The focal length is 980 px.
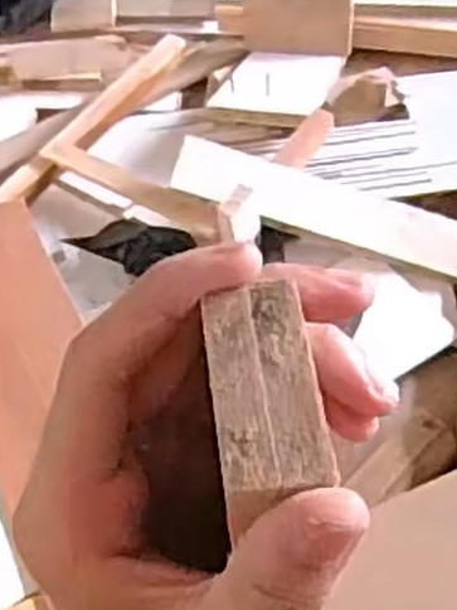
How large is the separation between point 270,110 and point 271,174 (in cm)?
14.0

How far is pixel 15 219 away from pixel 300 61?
456 millimetres

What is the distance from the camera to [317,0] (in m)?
1.281

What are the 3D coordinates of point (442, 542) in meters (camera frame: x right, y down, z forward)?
(0.179, 0.198, 0.818)

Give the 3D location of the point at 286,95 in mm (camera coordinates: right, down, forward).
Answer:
(70, -254, 1178)

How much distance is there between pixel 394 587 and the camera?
81.0 centimetres

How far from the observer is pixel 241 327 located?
0.205 m

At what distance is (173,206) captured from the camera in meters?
1.033

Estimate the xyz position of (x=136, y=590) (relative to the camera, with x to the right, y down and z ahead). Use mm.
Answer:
(-21, 65, 225)

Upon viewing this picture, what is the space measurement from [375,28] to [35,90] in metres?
0.464

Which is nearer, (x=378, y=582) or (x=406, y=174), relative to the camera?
(x=378, y=582)

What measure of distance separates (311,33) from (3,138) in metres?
0.429

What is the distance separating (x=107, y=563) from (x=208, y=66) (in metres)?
1.139

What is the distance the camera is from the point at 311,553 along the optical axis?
0.598ft

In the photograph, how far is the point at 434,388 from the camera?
95.3 centimetres

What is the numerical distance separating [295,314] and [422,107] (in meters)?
1.055

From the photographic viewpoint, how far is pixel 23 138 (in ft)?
4.098

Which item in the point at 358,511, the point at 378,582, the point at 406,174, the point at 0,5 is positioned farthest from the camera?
the point at 0,5

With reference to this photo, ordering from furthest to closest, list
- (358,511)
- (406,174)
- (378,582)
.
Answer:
(406,174), (378,582), (358,511)

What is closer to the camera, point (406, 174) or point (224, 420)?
point (224, 420)

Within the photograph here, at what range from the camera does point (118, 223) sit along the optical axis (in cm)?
109.8

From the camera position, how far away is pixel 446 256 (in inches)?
41.02

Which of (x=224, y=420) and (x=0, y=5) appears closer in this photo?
(x=224, y=420)
